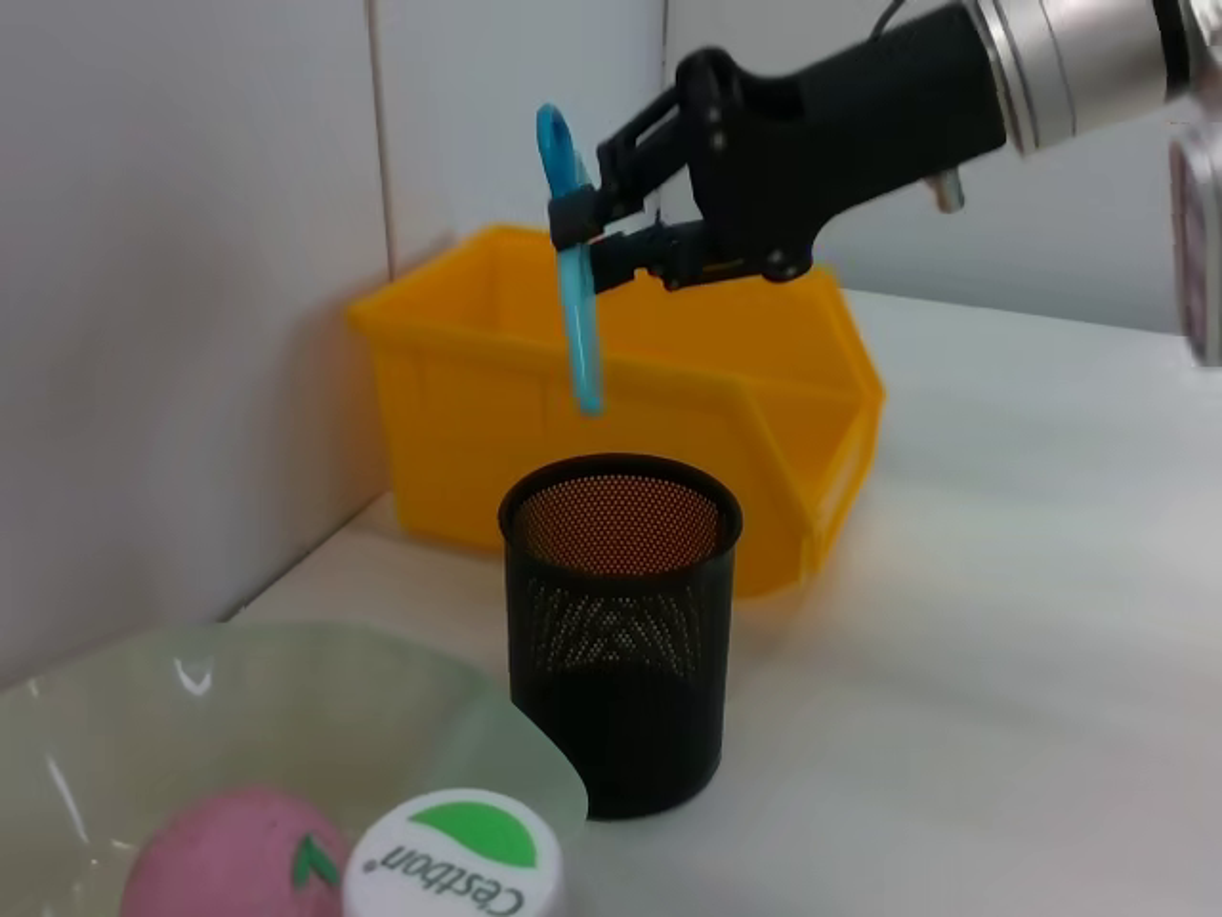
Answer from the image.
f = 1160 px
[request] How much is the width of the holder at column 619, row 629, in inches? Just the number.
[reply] 2.9
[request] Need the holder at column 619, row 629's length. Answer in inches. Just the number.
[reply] 5.1
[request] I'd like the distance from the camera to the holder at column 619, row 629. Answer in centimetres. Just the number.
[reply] 37.0
